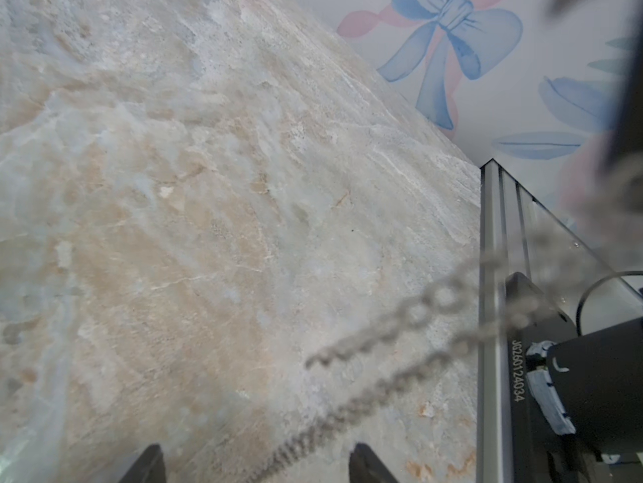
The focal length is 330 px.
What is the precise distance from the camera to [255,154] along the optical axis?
206 millimetres

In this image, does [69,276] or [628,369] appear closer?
[69,276]

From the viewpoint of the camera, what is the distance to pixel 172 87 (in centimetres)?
19.2

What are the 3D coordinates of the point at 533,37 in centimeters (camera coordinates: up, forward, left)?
(19.5, 40.7, -21.1)

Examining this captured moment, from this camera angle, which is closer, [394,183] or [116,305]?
[116,305]

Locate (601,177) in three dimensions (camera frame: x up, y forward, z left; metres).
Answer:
(0.066, 0.456, -0.313)

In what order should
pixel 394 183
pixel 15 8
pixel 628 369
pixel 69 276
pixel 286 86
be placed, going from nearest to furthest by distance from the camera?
pixel 69 276 → pixel 15 8 → pixel 628 369 → pixel 286 86 → pixel 394 183

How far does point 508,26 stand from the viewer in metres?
0.41

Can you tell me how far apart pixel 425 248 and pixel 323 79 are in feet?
0.56

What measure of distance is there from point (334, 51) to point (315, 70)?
2.67 inches

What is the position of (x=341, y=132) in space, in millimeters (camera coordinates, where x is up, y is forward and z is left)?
(82, 286, -13)

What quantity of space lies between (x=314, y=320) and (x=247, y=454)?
0.219 feet

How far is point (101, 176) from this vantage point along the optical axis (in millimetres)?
134

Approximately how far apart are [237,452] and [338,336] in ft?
0.24

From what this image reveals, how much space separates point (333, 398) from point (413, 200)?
18.9 cm

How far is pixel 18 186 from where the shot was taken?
0.11 meters

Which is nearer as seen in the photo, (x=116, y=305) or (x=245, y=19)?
(x=116, y=305)

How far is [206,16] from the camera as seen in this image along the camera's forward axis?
256mm

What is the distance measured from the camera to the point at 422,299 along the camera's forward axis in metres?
0.23

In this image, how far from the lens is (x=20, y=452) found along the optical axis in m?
0.07

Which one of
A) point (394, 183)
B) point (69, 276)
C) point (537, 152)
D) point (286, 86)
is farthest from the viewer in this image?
point (537, 152)

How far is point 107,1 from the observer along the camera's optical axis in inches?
7.77

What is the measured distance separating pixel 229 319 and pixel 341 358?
59 mm
